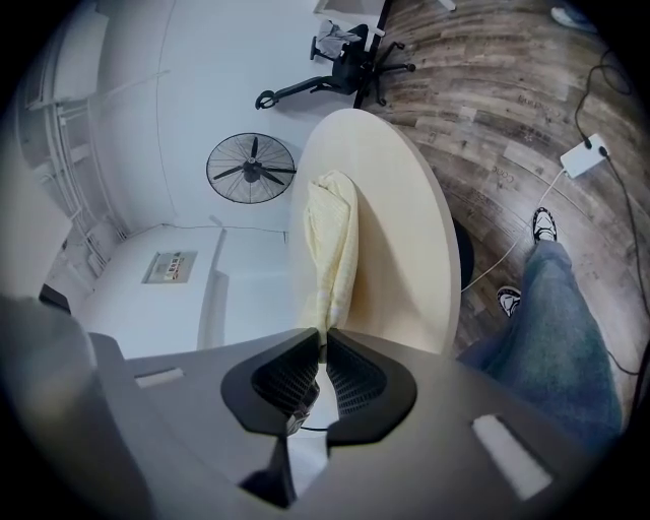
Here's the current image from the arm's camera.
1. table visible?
yes
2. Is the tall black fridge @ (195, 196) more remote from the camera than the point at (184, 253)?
This photo doesn't show any tall black fridge.
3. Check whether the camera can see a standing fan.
yes
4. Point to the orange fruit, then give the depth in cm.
There isn't an orange fruit in this view.
